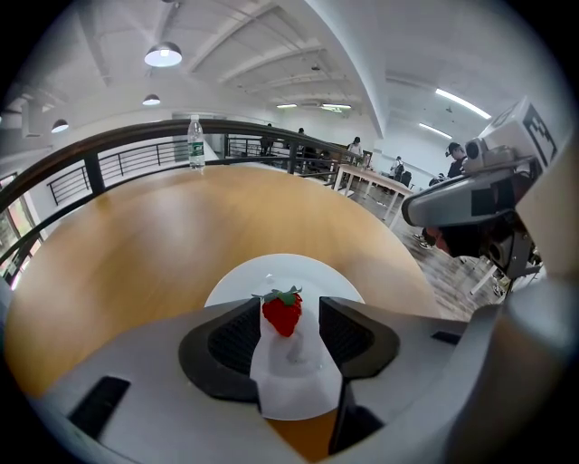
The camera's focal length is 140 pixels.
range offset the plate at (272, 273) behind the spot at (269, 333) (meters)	0.055
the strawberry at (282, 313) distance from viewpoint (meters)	0.095
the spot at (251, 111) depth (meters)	4.363
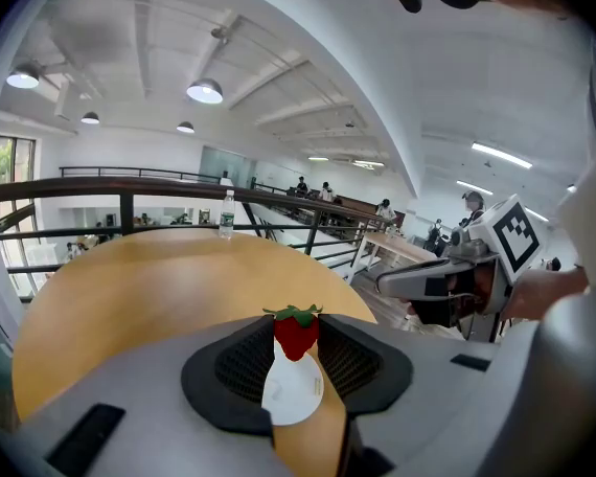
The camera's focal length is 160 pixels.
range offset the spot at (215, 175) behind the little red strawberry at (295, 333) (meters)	5.130
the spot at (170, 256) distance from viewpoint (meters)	0.450
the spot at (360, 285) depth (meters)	2.163
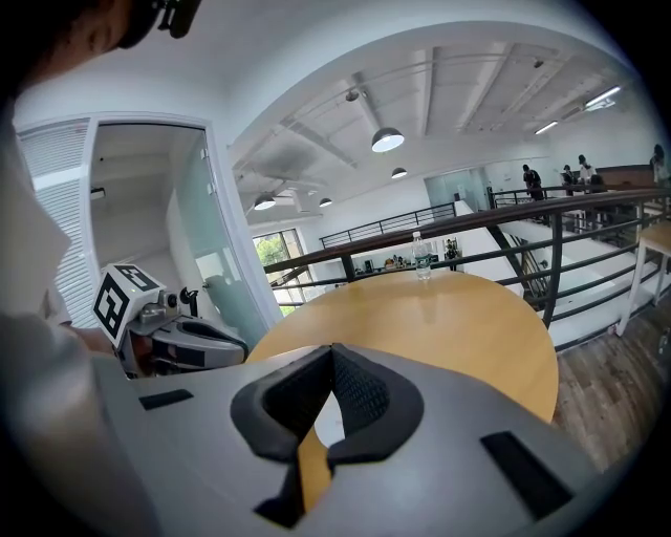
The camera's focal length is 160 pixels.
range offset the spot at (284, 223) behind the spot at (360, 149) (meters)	0.940
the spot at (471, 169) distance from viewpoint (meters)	3.939
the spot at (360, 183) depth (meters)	5.302
